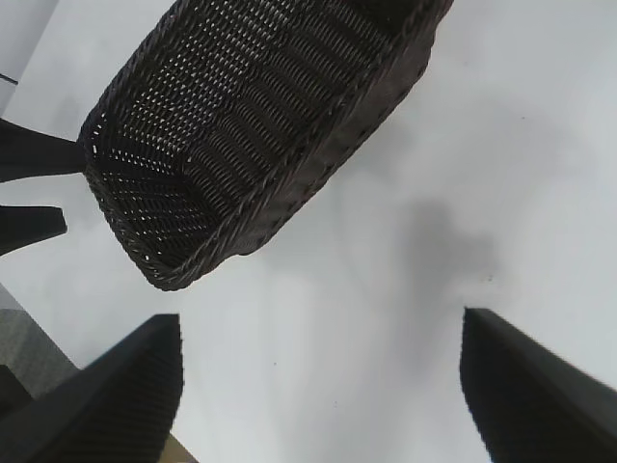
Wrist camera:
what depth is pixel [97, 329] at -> About 48.8 cm.
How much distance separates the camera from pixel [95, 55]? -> Estimated at 60.8 cm.
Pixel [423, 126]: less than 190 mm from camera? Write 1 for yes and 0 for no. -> 0
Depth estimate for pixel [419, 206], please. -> The depth is 36.4 cm.
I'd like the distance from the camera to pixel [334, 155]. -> Looks like 37.1 cm.
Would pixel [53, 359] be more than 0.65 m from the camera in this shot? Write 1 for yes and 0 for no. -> 1
